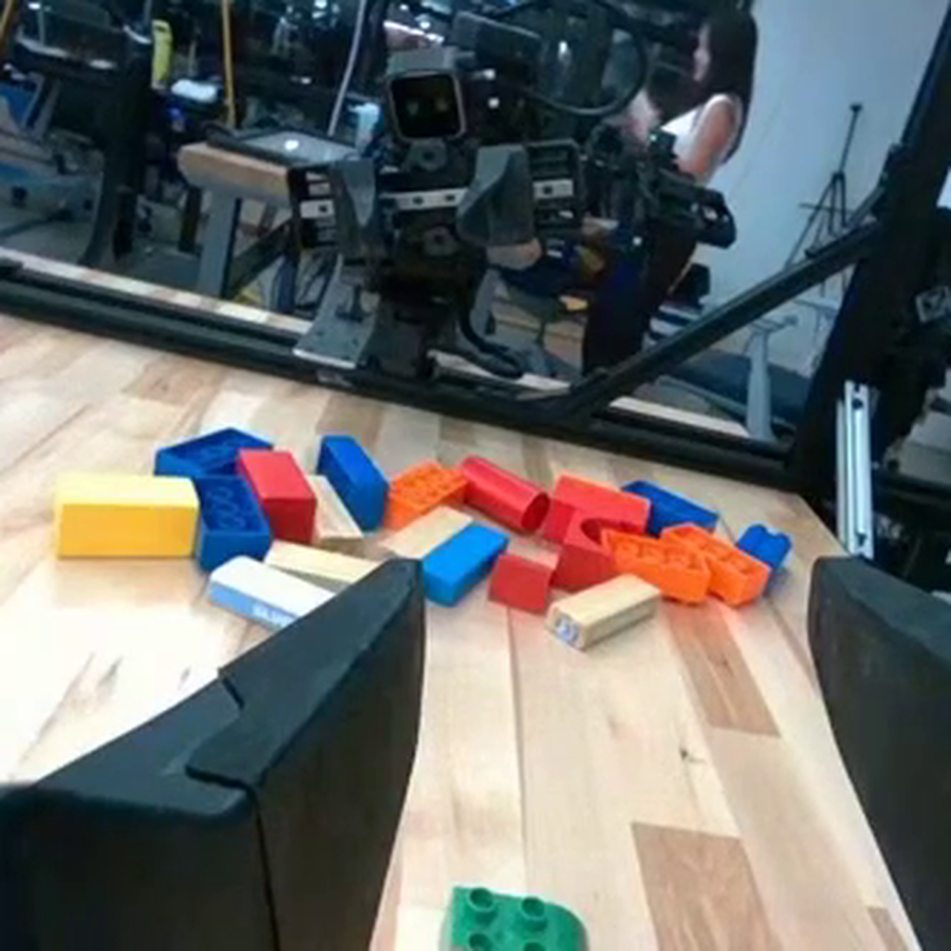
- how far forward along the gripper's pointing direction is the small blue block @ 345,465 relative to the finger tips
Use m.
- Approx. 0.347 m.
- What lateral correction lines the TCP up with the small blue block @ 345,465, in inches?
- Probably 4.2 in to the left.
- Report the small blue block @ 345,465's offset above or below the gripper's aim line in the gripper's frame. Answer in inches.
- Move the gripper 4.6 in down.
